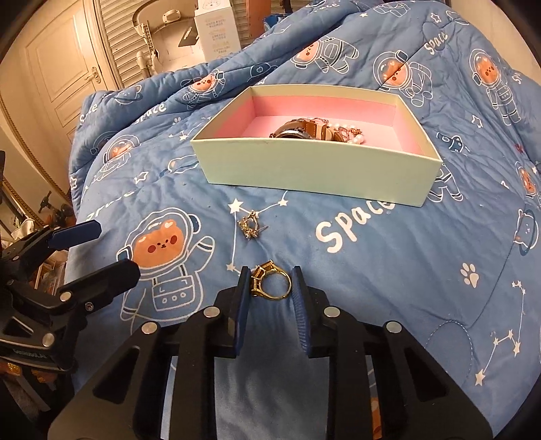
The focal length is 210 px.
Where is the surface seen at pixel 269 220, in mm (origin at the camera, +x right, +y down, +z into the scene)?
(0, 2, 152)

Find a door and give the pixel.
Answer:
(61, 74)

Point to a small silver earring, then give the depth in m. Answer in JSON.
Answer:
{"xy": [251, 226], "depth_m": 0.151}

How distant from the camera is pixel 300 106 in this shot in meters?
0.246

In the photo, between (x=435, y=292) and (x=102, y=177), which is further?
(x=102, y=177)

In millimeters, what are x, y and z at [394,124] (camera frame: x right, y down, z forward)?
(159, -120, 211)

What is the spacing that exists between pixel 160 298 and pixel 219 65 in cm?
39.1

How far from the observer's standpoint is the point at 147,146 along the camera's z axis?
0.863 ft

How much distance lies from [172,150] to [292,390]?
0.281m

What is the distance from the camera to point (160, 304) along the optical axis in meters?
0.114

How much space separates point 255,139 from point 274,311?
0.372 feet

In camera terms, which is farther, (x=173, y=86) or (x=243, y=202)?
(x=173, y=86)

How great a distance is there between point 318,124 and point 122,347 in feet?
0.740

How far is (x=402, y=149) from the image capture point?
7.46 inches

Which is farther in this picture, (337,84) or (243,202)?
(337,84)

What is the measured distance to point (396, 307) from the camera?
99 millimetres

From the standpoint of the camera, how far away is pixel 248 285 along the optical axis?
104 millimetres

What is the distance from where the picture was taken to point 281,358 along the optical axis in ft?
0.301

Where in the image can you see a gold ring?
(272,283)

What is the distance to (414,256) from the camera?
0.381ft
